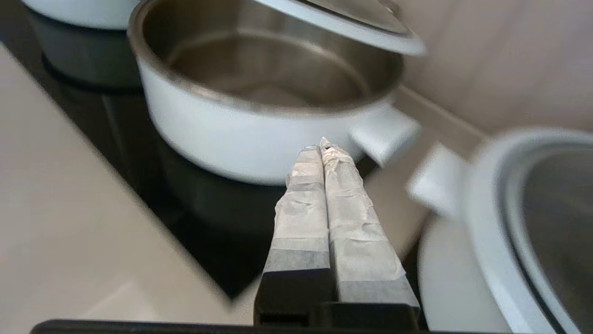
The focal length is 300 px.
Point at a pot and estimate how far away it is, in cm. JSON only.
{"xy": [262, 84], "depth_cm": 44.1}
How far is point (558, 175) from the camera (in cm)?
25.5
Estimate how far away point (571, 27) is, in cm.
33.9
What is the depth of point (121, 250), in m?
0.253
